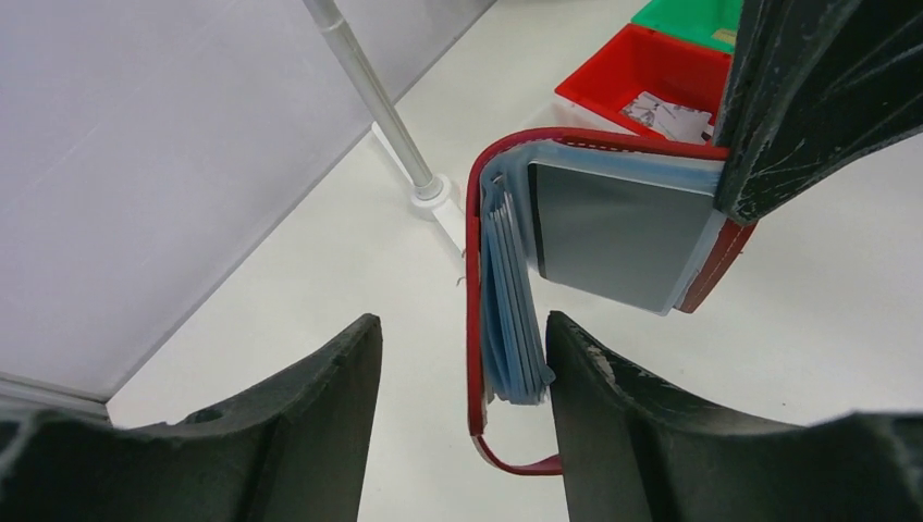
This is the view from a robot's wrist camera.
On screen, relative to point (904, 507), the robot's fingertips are higher.
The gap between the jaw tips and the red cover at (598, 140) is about 6.7 centimeters.
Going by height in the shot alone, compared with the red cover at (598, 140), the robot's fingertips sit lower.
